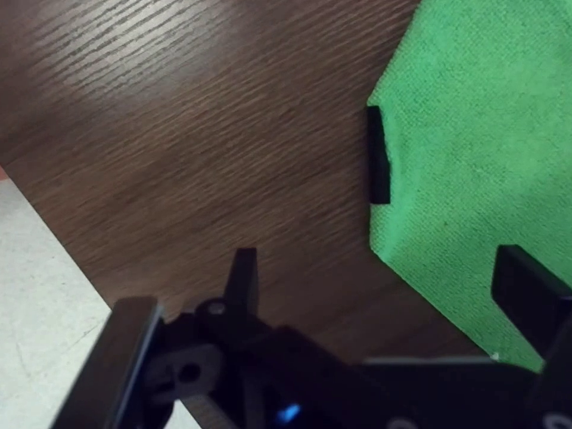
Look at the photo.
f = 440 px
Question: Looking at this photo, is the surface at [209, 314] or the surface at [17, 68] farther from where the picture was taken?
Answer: My answer is the surface at [17, 68].

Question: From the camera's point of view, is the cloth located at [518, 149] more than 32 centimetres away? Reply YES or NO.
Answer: NO

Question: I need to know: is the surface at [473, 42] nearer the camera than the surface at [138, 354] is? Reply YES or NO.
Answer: NO

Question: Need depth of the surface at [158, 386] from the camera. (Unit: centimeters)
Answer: I'd estimate 10.3 centimetres.

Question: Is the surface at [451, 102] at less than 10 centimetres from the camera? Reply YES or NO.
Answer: NO

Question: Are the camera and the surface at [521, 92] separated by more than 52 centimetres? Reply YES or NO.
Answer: NO

